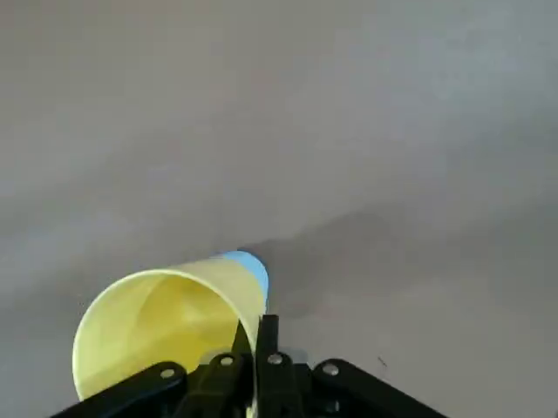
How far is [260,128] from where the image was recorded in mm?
301

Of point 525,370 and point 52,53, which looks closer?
point 525,370

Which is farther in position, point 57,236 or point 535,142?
point 57,236

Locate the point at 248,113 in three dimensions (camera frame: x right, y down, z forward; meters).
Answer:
(-0.029, -0.087, 0.301)

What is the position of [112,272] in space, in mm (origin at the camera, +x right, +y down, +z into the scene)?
(-168, 62, 337)

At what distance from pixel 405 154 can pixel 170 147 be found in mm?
211

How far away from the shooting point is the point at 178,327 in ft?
0.625

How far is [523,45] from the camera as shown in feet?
0.868

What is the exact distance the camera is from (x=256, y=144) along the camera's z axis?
303 mm

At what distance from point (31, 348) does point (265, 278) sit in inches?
10.91

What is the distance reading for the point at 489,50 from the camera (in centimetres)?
26.8

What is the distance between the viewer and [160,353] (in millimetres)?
173

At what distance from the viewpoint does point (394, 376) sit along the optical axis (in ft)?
1.006

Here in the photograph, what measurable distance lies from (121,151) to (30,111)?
0.340ft

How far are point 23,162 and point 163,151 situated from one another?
0.151 m

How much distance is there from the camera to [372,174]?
0.291m
